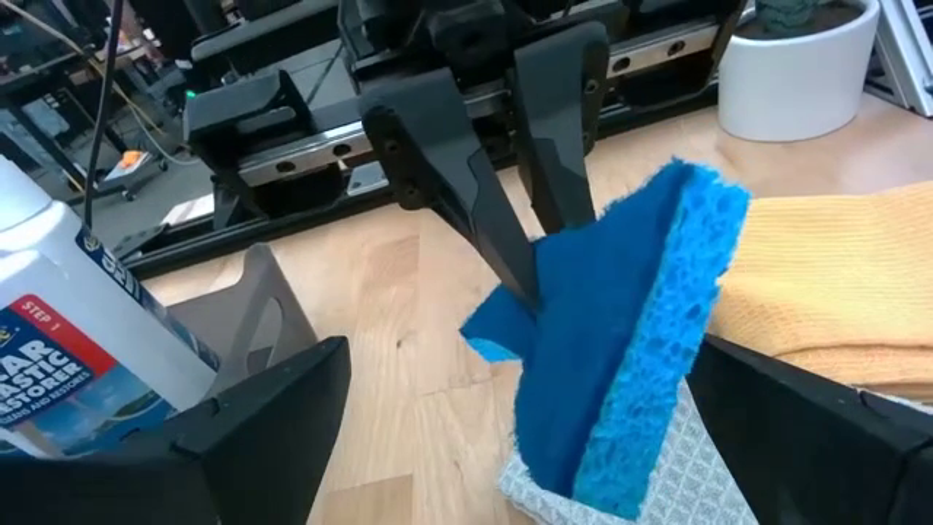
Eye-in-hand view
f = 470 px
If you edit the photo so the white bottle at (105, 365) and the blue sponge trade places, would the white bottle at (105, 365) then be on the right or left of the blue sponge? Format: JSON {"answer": "right"}
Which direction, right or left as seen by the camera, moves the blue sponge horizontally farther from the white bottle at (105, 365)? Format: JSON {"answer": "right"}
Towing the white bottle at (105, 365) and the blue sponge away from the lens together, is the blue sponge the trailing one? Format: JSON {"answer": "yes"}
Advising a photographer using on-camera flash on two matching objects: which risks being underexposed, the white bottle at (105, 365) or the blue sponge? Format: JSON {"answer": "the white bottle"}
